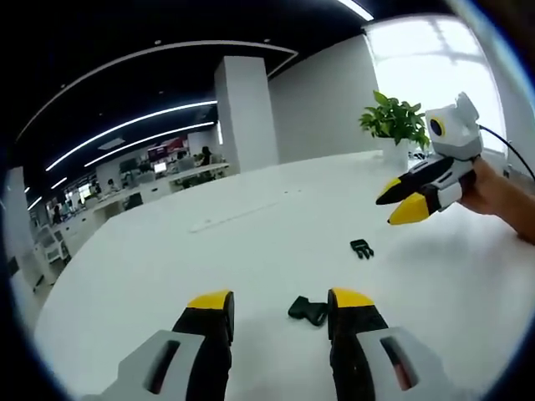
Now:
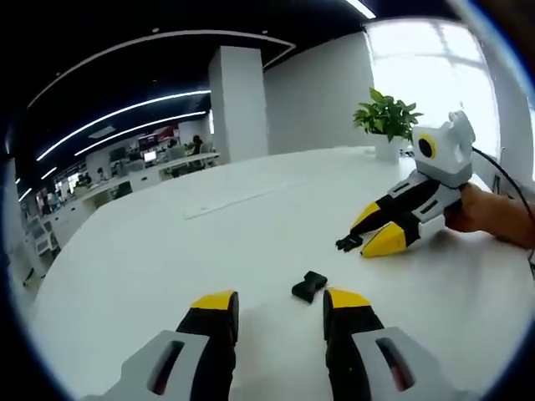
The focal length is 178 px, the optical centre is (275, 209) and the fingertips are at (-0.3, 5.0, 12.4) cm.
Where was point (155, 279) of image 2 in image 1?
[158, 291]
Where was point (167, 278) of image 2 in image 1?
[169, 291]
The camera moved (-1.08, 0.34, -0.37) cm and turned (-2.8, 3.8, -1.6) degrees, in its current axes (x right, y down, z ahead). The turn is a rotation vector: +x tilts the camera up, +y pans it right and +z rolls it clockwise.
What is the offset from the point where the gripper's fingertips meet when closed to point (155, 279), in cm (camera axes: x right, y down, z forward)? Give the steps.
Match in image 1: (158, 291)
Lens distortion: too large to triangulate
Depth ≈ 15.7 cm
Right of the camera ≈ -13.5 cm
Down from the camera ≈ 7.9 cm
Offset = (right, down, depth) - fingertips = (-13.5, 7.9, 15.7) - (-0.3, 5.0, 12.4) = (-13.2, 2.9, 3.3) cm
Between the fingers? no
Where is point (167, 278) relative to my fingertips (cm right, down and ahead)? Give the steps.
Match in image 1: (169, 291)
Lens distortion: too large to triangulate
Depth ≈ 16.0 cm
Right of the camera ≈ -11.9 cm
Down from the camera ≈ 7.6 cm
Offset = (right, down, depth) - fingertips = (-11.9, 7.6, 16.0) - (-0.3, 5.0, 12.4) = (-11.6, 2.6, 3.6) cm
Between the fingers? no
